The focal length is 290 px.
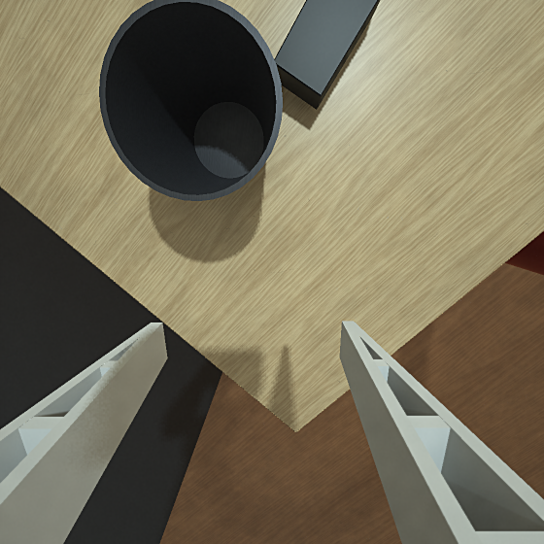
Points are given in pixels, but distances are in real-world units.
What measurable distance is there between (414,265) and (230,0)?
242 mm

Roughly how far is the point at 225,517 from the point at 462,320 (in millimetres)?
1282

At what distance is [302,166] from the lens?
0.230 metres

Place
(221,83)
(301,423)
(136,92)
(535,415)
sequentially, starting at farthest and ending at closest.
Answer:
(535,415) > (301,423) > (221,83) > (136,92)

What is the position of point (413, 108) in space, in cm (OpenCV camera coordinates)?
(10.5, -12.1, 21.5)

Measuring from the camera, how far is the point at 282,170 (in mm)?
231

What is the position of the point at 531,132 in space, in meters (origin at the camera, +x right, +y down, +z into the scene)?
(0.193, -0.103, 0.215)

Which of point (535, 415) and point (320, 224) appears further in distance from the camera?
point (535, 415)

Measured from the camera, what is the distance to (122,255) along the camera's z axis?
256 mm

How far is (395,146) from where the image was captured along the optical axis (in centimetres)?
22.2

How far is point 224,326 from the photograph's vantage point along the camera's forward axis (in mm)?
269

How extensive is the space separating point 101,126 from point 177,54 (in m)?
0.112

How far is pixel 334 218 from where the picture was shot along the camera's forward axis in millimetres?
239

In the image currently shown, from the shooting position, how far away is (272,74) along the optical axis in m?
0.130

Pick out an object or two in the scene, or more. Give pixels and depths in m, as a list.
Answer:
- box [321, 45]: 0.182 m
- cup [190, 98]: 0.196 m

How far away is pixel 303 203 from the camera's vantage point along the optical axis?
23.7 cm

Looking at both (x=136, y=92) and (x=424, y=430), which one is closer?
(x=424, y=430)

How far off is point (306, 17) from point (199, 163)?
11.6cm
